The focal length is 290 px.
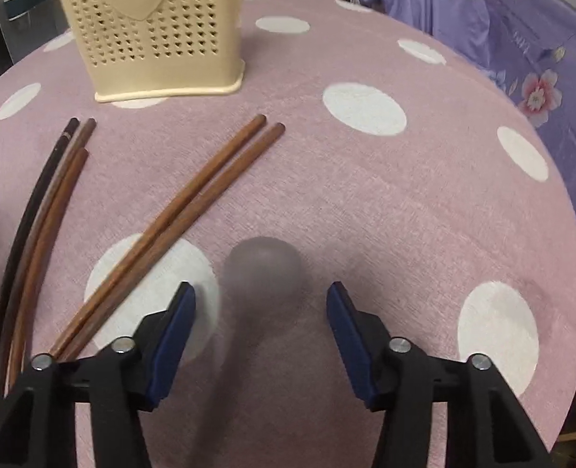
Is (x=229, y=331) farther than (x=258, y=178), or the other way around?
(x=258, y=178)

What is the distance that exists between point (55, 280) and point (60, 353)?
41 mm

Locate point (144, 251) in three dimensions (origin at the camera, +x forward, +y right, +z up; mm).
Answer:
(130, -69, -9)

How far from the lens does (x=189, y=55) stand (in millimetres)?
175

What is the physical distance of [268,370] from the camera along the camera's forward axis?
11.2 cm

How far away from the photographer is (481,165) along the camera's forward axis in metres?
0.190

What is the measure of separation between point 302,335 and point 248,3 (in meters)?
0.473

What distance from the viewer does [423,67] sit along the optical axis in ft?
0.890

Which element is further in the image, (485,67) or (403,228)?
(485,67)

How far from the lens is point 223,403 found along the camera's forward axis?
0.103 metres

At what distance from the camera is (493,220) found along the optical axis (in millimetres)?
164

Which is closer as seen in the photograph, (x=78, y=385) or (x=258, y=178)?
(x=78, y=385)

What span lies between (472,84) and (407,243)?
273 millimetres

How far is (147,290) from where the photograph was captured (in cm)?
12.3

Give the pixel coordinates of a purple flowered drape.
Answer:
[572, 63]

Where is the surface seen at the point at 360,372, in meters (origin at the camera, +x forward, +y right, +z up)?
(0.075, 0.021, -0.039)

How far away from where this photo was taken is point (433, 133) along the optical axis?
0.203 meters

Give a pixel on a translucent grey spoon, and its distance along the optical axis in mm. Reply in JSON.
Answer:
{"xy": [264, 271], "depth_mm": 135}

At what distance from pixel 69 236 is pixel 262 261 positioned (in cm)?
11.1
